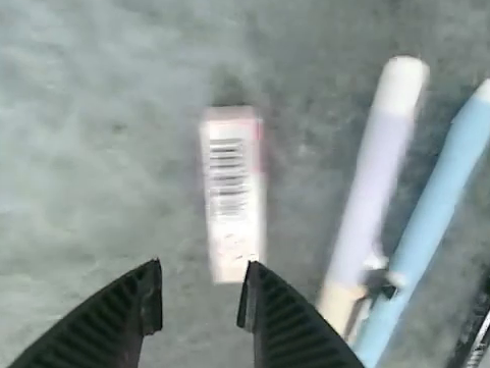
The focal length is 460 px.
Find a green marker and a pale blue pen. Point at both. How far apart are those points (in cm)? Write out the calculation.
Green marker: at (479, 332), depth ≈ 17.6 cm
Pale blue pen: at (435, 211), depth ≈ 15.6 cm
Gap across the image ≈ 5.4 cm
Depth gap = 17.6 - 15.6 = 2.0 cm
Straight-line distance = √(gap across the image² + depth gap²) = √(5.4² + 2.0²) = 5.8 cm
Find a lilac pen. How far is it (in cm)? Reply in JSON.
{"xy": [377, 180], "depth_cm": 14.9}
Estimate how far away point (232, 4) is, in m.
0.136
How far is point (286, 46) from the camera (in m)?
0.141
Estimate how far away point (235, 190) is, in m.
0.148
